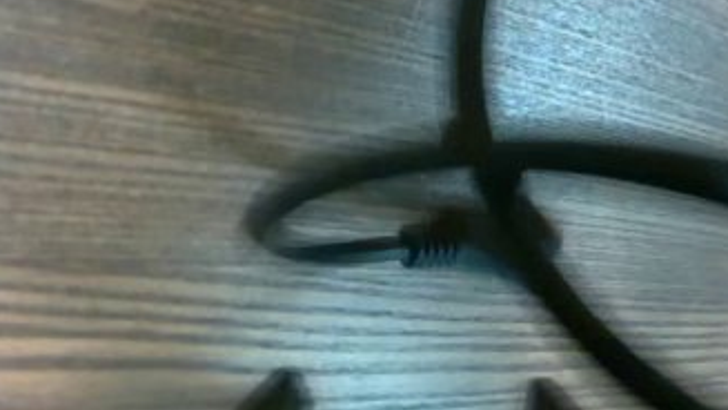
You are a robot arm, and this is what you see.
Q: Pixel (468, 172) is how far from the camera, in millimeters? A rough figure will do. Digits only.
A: 183
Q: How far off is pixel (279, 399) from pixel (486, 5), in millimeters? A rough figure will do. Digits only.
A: 109
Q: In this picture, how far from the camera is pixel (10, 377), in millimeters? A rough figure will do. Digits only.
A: 152
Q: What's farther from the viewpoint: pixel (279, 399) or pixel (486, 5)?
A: pixel (486, 5)
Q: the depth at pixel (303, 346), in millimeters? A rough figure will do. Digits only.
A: 183
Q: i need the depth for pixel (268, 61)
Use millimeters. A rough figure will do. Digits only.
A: 147
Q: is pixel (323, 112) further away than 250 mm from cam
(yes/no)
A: no
